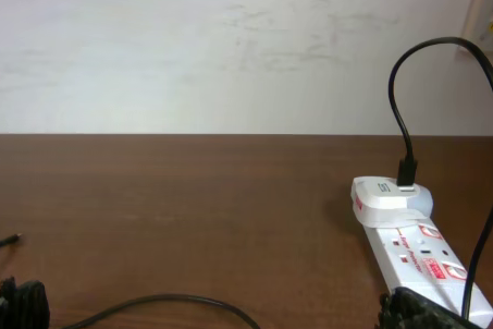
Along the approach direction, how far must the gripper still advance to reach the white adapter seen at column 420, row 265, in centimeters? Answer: Approximately 17.3 cm.
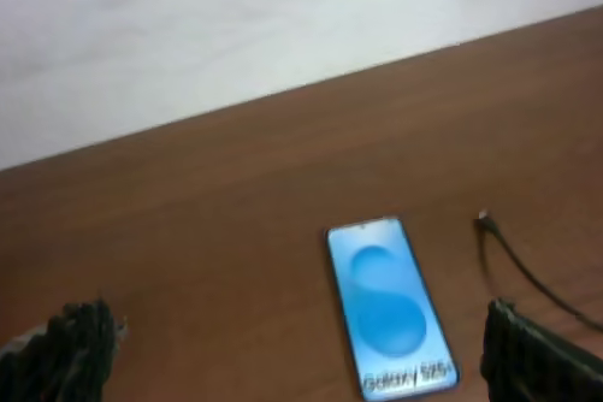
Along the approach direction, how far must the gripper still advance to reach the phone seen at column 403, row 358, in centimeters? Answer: Approximately 14.5 cm.
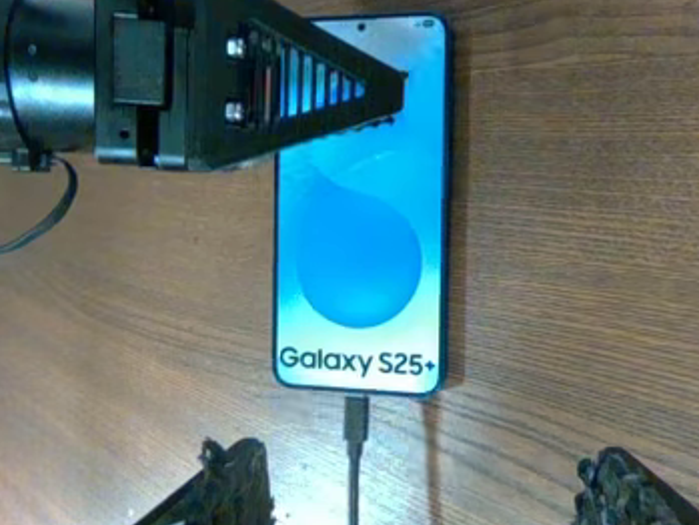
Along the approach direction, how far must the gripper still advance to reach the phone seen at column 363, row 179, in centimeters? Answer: Approximately 19.3 cm.
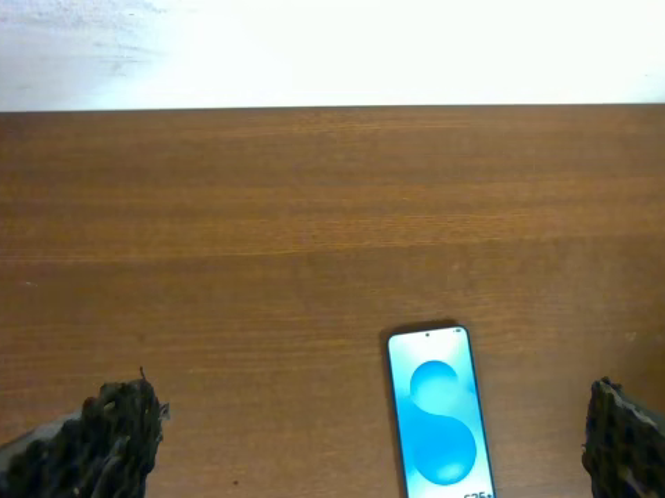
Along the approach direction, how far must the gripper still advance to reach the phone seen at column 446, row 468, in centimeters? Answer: Approximately 19.0 cm.
